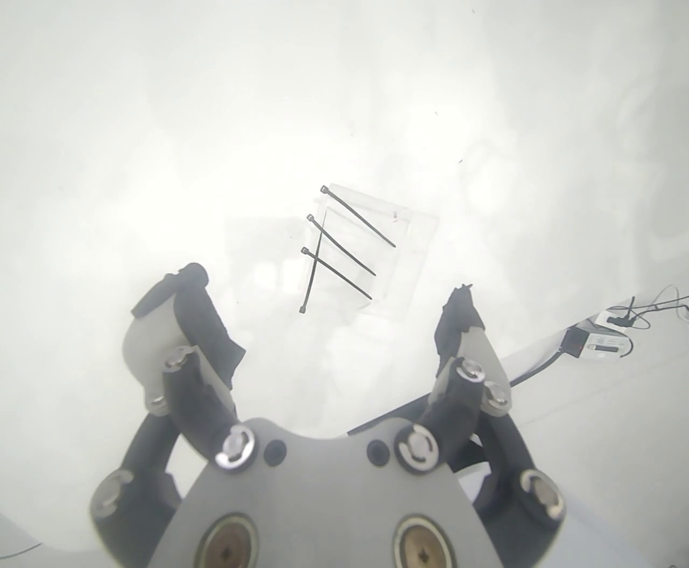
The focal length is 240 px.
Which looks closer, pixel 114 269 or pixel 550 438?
pixel 114 269

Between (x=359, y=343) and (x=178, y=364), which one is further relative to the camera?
(x=359, y=343)

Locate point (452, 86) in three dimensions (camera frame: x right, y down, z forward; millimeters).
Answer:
(105, -169, 207)

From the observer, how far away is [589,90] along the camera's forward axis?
0.734ft

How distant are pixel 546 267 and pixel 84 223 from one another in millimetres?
447

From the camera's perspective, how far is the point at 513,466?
6.9 cm

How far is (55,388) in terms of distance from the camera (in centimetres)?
22.7

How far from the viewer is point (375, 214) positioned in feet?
0.74

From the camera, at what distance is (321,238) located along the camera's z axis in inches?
8.83

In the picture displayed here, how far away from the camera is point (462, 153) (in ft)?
0.73

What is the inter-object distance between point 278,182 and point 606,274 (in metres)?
0.38

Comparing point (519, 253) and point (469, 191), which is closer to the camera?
point (469, 191)

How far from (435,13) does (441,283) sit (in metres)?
0.23

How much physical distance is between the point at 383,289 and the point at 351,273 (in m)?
0.04

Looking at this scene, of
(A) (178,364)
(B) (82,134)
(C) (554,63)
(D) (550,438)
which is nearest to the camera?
(A) (178,364)

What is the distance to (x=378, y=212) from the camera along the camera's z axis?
0.740ft

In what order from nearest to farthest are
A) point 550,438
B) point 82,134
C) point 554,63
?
1. point 82,134
2. point 554,63
3. point 550,438

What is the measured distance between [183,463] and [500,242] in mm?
420

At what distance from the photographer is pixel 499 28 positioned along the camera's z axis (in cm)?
20.1

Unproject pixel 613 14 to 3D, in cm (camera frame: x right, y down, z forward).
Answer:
(24.8, -23.5, 21.0)

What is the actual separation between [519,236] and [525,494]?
10.32 inches

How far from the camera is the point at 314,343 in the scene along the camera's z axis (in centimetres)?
25.2

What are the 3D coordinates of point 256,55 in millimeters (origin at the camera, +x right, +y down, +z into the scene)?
(-57, -173, 183)
